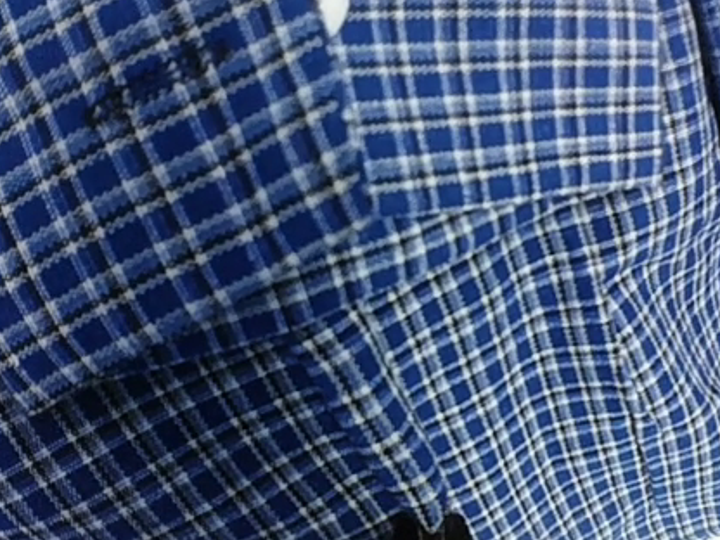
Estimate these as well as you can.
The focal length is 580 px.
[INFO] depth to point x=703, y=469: 110 millimeters
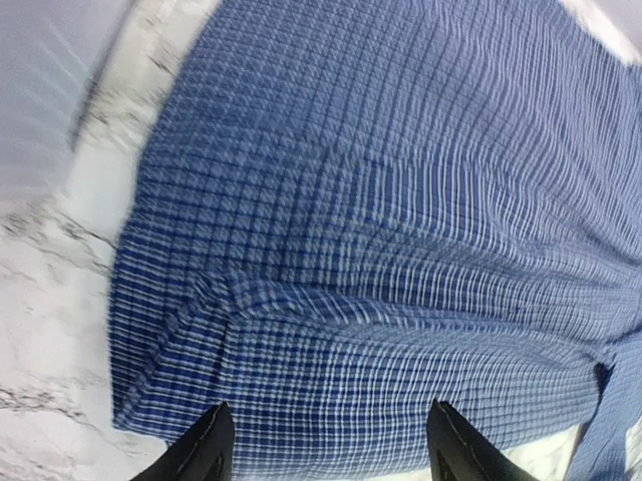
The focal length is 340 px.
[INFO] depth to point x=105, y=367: 142 millimeters
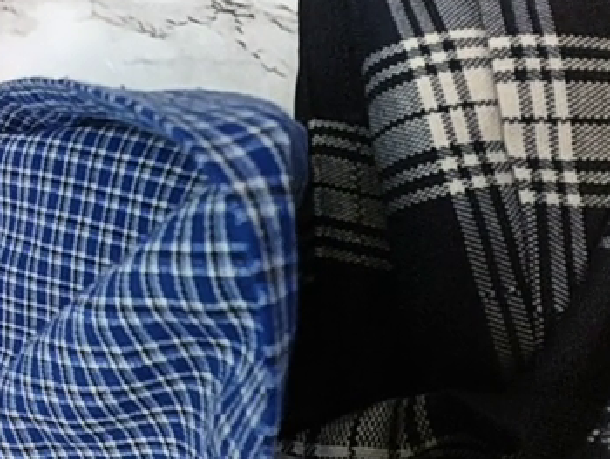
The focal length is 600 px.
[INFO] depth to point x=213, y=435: 118 millimeters
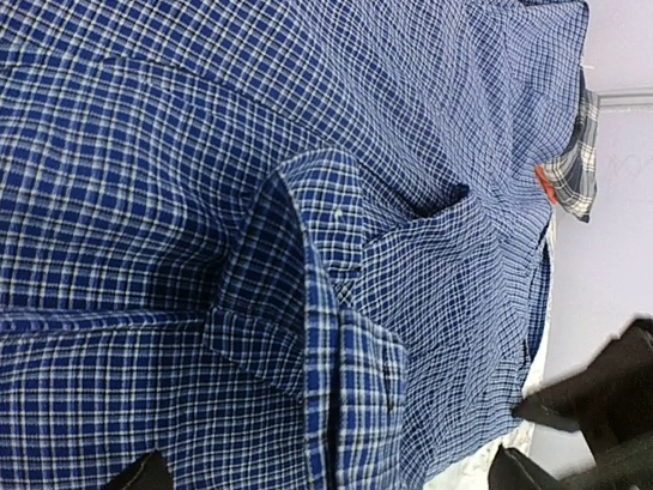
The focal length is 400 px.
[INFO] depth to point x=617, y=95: 626 millimeters
